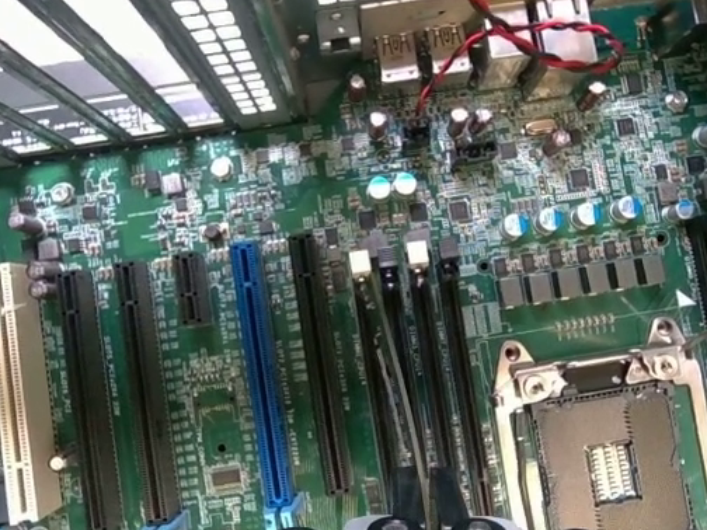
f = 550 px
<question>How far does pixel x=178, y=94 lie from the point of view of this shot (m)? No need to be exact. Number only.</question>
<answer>0.18</answer>
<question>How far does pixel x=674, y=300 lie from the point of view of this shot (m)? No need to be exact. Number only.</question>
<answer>0.19</answer>
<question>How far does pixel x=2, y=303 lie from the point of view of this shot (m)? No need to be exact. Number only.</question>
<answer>0.19</answer>
